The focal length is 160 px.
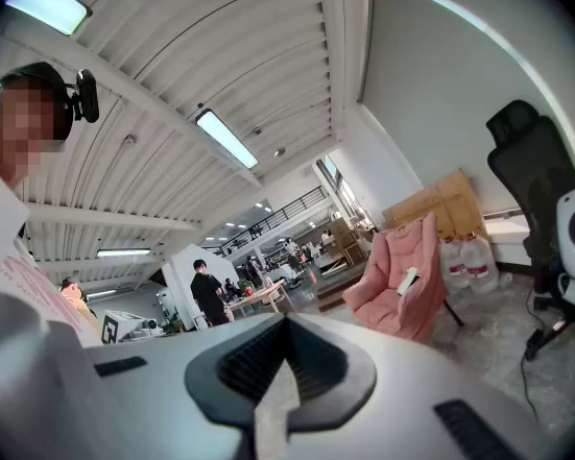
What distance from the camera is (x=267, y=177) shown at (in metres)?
3.125

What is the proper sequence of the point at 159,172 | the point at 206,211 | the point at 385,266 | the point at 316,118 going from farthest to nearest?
the point at 206,211 > the point at 316,118 > the point at 159,172 > the point at 385,266

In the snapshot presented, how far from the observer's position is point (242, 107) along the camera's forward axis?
1596mm

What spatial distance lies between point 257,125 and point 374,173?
195.9cm

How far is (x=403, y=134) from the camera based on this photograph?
144.3 cm

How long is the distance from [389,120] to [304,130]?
1.397m

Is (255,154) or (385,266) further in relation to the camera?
(255,154)

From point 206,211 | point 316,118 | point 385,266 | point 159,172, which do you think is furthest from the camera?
point 206,211

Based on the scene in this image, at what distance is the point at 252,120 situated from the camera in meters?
1.830

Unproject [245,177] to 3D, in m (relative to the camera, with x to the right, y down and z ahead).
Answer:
(-0.731, -0.922, 2.676)

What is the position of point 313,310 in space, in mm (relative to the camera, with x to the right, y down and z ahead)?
(438, 1338, 2439)

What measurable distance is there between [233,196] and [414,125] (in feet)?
10.534

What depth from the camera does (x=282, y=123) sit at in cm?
211.5

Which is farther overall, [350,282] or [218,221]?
[218,221]

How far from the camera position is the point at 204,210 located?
3.136m

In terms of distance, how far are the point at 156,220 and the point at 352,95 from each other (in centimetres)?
372.4

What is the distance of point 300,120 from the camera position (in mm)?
2203

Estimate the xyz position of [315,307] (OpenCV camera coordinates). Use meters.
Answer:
(0.481, 1.309, 2.493)

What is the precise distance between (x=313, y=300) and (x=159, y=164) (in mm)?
3196

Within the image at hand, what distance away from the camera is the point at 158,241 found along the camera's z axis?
2853 mm

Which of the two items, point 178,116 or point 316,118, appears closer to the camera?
point 178,116

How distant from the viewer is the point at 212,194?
9.236 feet

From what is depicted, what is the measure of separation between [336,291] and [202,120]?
297.2 cm
